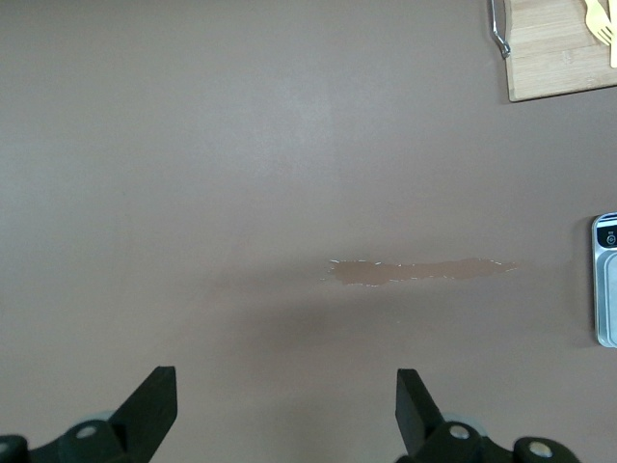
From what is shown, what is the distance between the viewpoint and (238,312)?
57.0 centimetres

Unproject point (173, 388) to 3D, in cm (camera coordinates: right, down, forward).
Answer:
(-5.7, 6.2, 15.2)

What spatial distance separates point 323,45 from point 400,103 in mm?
133

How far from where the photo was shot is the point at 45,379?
0.590 m

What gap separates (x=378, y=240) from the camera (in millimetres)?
552

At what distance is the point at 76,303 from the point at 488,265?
2.063 feet

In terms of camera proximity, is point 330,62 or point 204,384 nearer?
point 330,62

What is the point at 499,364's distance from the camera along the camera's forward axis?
1.898 feet

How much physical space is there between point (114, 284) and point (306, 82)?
41.3 centimetres

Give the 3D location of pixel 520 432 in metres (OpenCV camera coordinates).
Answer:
(0.335, 0.316, 0.595)

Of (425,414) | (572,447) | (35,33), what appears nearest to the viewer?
(425,414)

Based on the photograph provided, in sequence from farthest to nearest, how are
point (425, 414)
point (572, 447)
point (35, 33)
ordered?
point (572, 447)
point (35, 33)
point (425, 414)

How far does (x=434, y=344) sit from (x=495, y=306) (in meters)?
0.109

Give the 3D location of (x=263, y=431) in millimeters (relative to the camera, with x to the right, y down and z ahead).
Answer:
(-77, 316, 599)

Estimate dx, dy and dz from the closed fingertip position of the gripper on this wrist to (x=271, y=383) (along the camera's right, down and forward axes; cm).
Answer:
(-5.3, 17.0, 42.3)

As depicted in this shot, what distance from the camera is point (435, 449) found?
0.098 metres

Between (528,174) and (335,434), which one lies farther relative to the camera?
(335,434)

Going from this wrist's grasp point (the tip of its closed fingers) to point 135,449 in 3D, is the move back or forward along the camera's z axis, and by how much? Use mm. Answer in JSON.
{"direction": "back", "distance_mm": 46}

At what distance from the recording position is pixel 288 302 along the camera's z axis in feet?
1.861

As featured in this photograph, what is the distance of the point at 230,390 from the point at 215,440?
0.306 ft

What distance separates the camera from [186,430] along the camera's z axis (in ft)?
1.971

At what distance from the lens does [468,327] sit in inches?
22.46

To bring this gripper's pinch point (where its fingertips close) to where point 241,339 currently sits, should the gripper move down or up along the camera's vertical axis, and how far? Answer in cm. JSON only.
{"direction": "down", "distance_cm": 9.7}

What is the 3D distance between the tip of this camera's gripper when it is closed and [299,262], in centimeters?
39.4

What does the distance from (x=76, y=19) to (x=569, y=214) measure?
2.465ft

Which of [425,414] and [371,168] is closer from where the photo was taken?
[425,414]

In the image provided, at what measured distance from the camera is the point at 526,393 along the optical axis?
0.585 m
